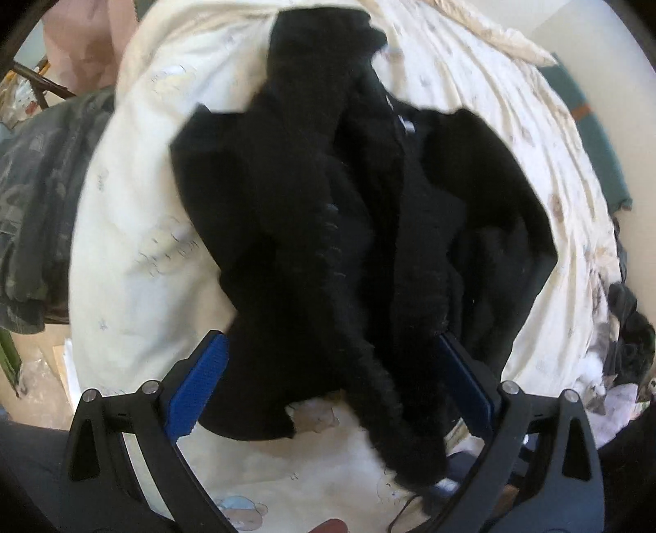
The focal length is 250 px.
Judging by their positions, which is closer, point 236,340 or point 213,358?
point 213,358

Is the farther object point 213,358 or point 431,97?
point 431,97

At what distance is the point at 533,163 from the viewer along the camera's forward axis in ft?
1.20

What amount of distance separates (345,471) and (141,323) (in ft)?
0.76

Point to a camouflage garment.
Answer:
(37,205)

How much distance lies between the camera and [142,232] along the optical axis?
16.9 centimetres

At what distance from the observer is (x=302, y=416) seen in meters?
0.19

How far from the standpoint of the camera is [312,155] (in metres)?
0.15

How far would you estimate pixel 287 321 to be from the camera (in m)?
0.17

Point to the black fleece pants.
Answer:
(348, 197)

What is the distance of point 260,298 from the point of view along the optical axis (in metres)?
0.18

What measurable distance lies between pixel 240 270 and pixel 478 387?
16.6 centimetres

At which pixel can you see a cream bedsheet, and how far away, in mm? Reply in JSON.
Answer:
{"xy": [135, 262], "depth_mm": 164}

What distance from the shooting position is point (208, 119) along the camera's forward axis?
174 mm

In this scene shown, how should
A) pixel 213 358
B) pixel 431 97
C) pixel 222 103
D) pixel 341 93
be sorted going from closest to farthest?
pixel 213 358
pixel 341 93
pixel 222 103
pixel 431 97

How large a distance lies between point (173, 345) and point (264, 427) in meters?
0.10

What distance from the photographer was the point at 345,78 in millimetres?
169

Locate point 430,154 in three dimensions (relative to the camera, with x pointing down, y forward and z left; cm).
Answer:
(-11.6, 23.9, -10.9)

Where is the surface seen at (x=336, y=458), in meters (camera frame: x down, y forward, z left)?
(0.186, 0.187, -0.007)

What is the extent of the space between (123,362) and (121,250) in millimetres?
96
